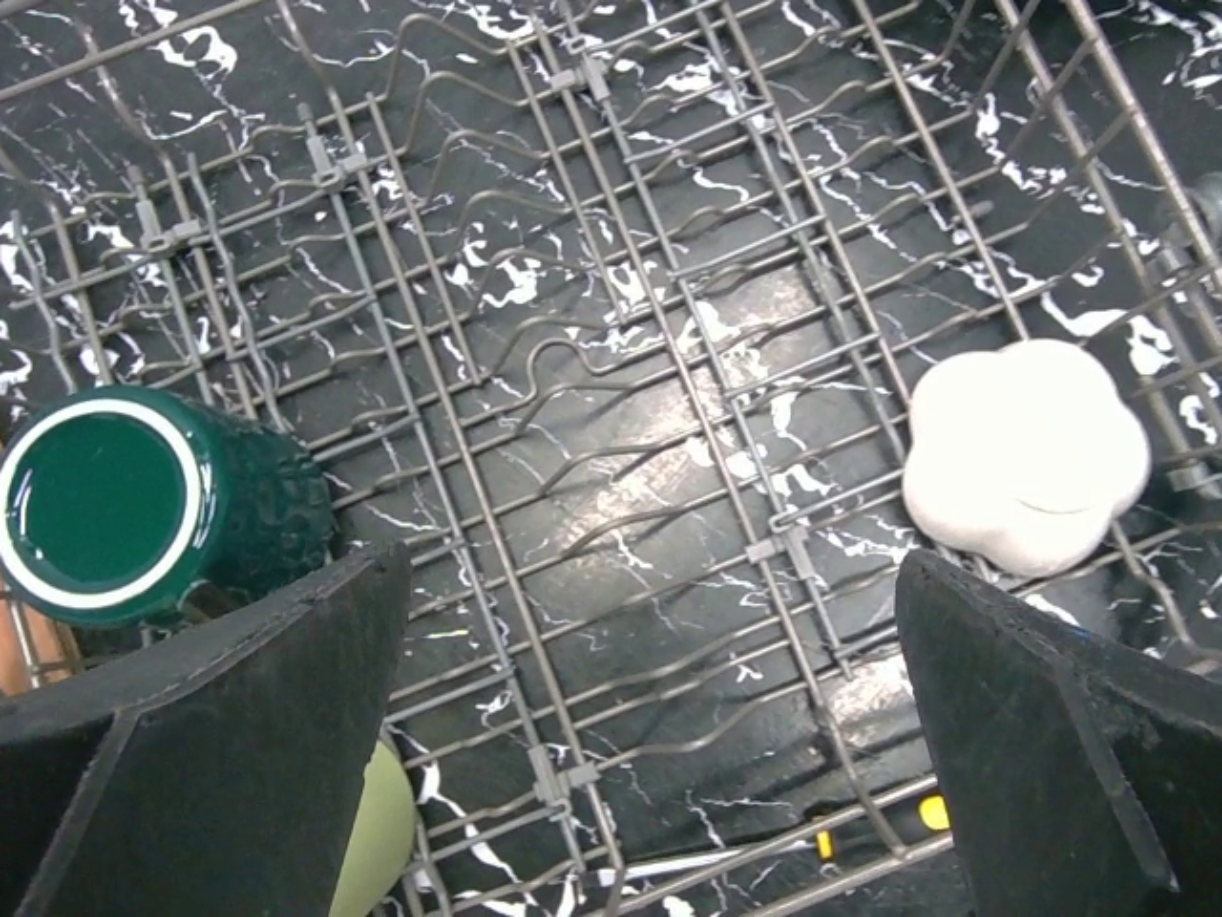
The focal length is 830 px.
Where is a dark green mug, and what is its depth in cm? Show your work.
Location: (157, 511)
Edge pixels: (160, 392), (160, 621)
Span in the image = 621 − 392 = 229 px
Physical span ≈ 7.7 cm
Depth = focal length × physical span / span in the image = 830 × 7.7 / 229 = 27.9 cm
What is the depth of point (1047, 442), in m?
0.309
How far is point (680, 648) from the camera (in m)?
0.349
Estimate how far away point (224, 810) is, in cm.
8.6
